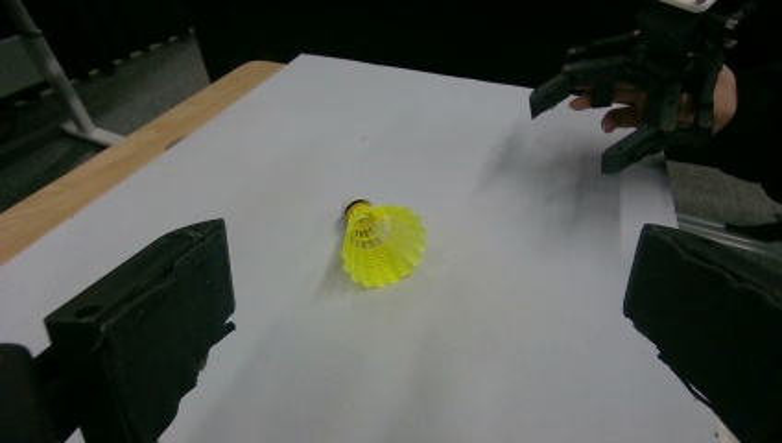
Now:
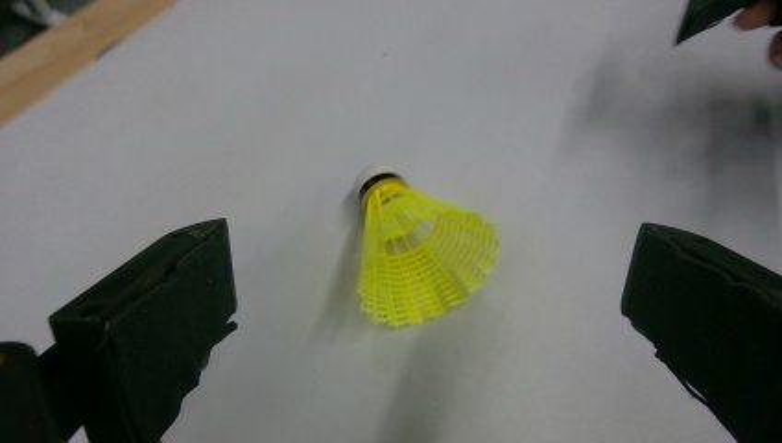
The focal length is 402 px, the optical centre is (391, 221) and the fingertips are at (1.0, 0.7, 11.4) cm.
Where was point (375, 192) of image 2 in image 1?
[353, 211]
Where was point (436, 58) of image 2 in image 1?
[397, 137]
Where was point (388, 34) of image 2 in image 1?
[365, 124]
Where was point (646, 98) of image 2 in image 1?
[538, 156]
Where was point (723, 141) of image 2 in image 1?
[587, 180]
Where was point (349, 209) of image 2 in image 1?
[338, 226]
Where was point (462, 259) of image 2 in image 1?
[406, 245]
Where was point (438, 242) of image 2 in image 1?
[393, 238]
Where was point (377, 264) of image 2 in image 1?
[354, 253]
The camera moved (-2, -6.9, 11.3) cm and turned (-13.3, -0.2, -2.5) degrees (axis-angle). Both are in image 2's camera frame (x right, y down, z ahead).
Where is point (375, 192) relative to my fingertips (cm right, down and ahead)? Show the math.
Same point in image 1: (353, 211)
Lens distortion: small
With the camera's turn undone = (353, 211) rotated by (13.3, 0.2, 2.5) degrees = (356, 114)
Parallax in y = 114 - 192 = -78 px
Pixels from centre = 114 - 221 = -107 px
Depth = (focal length · move down - pixels from centre · move ahead) / parallax = (402 · (-6.9) - (-107) · 11.3) / (-78) = (-2773.8 - (-1209.1)) / (-78) = -1564.7 / (-78) = 20.1 cm
Right of the camera = (x - centre x) · depth / focal length = (375 - 391) · 20.1 / 402 = -0.8 cm
Down from the camera = (y - centre y) · depth / focal length = (192 - 221) · 20.1 / 402 = -1.5 cm
Offset = (right, down, depth) - fingertips = (-0.8, -1.5, 20.1) - (1.0, 0.7, 11.4) = (-1.8, -2.2, 8.7) cm
Between the fingers? no
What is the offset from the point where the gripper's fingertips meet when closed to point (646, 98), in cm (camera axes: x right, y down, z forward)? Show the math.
Same point in image 1: (538, 156)
Lens distortion: small
With the camera's turn undone = (538, 156) rotated by (13.3, 0.2, 2.5) degrees = (554, 62)
Parallax in x = 554 - 646 = -92 px
Pixels from centre = 554 - 391 = 163 px
Depth = (focal length · move right - pixels from centre · move ahead) / parallax = (402 · (-2) - 163 · 11.3) / (-92) = (-804 - 1841.9) / (-92) = -2645.9 / (-92) = 28.8 cm
Right of the camera ≈ 18.5 cm
Down from the camera ≈ -8.9 cm
Offset = (right, down, depth) - fingertips = (18.5, -8.9, 28.8) - (1.0, 0.7, 11.4) = (17.5, -9.6, 17.4) cm
Between the fingers? no
